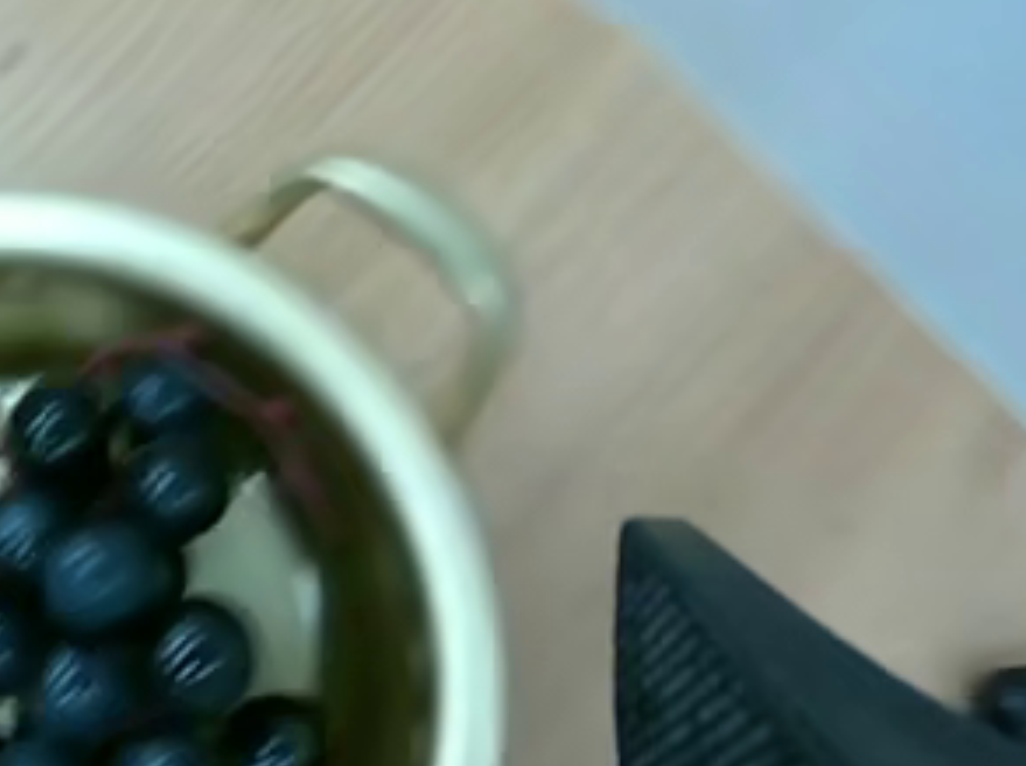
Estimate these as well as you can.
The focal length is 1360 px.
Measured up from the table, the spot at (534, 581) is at 0 inches.
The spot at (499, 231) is 0 inches above the table.
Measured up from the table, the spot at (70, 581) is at 3 inches.
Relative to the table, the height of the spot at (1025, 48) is 4 inches.
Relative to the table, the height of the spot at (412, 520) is 3 inches.
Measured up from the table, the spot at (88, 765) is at 3 inches.
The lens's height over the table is 12 inches.
